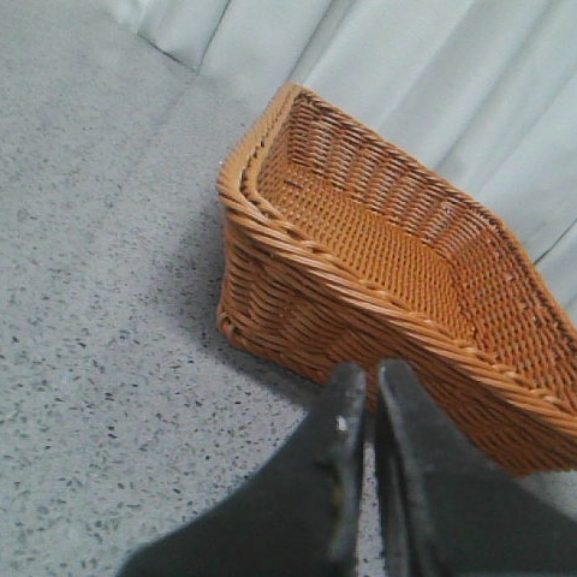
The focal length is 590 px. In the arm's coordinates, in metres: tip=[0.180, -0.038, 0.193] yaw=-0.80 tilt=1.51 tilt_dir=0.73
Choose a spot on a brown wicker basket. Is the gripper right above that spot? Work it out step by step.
Brown wicker basket: at (362, 259)
Spot straight below the gripper: below the picture
Error right in the picture: about 0.057 m
Error up in the picture: about 0.294 m
Picture right, in the arm's axes = (cos(yaw), sin(yaw)) = (cos(-0.80), sin(-0.80)) = (0.697, -0.717)
Picture up, in the arm's axes = (-sin(yaw), cos(yaw)) = (0.717, 0.697)
Move = error right * picture right + error up * picture up = 0.057 * (0.697, -0.717) + 0.294 * (0.717, 0.697) = (0.251, 0.164) m
New position = tip + move = (0.180, -0.038) + (0.251, 0.164) = (0.431, 0.126) m
Length of the move = sqrt(0.251^2 + 0.164^2) = 0.300 m
Lined up (within 0.02 m)? 0.300 >= 0.02, so no
